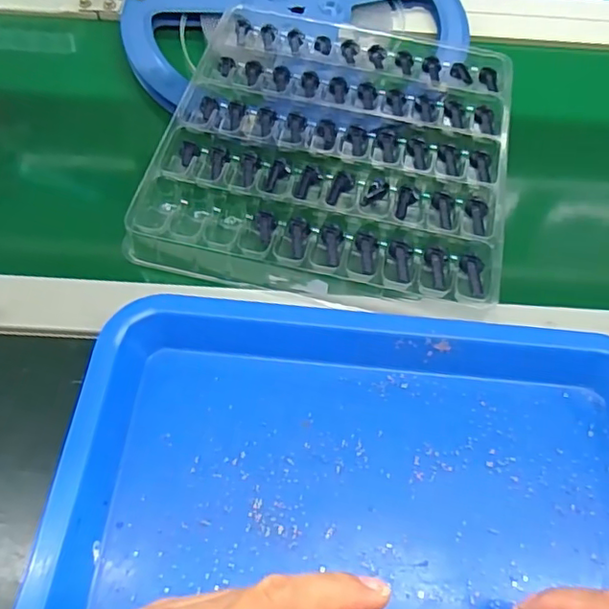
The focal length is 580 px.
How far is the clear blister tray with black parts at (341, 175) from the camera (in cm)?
44.9
